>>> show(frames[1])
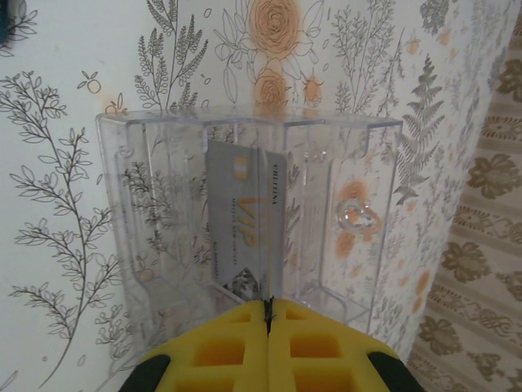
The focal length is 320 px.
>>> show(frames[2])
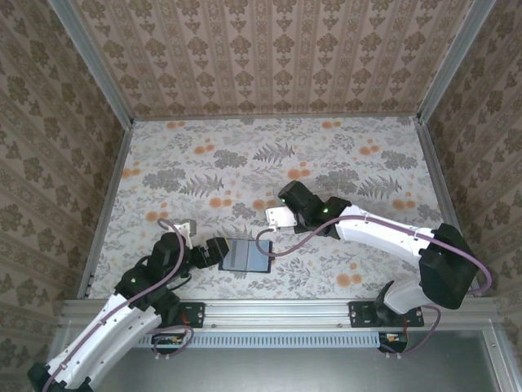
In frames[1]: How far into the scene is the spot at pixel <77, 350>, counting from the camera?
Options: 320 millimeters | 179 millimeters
179 millimeters

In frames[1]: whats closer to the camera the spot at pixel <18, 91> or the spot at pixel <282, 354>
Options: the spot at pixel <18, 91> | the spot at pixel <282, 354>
the spot at pixel <282, 354>

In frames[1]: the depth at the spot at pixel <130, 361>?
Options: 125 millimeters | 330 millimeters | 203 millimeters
203 millimeters

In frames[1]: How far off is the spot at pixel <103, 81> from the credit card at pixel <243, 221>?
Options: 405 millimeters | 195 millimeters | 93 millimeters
93 millimeters

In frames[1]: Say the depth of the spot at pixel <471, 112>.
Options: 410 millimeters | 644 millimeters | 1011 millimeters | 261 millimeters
410 millimeters

